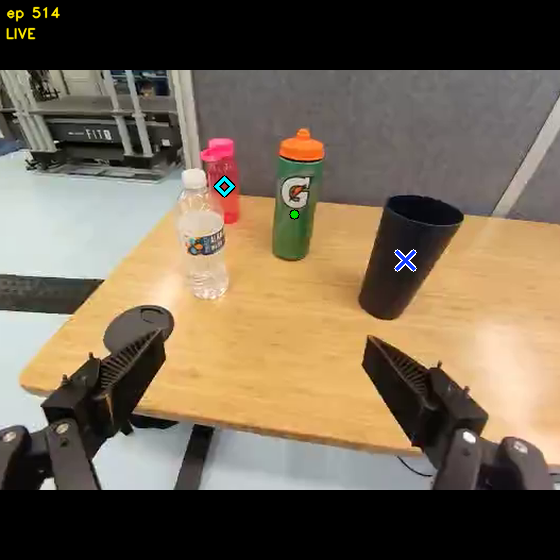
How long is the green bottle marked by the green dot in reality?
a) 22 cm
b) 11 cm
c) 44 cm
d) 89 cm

a

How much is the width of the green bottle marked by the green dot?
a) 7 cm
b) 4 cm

a

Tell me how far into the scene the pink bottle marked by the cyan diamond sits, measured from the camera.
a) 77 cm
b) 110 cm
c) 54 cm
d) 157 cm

c

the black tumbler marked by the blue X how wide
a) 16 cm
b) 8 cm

b

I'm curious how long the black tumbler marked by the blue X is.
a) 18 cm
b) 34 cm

a

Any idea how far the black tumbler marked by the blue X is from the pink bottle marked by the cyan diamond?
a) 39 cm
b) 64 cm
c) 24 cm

a

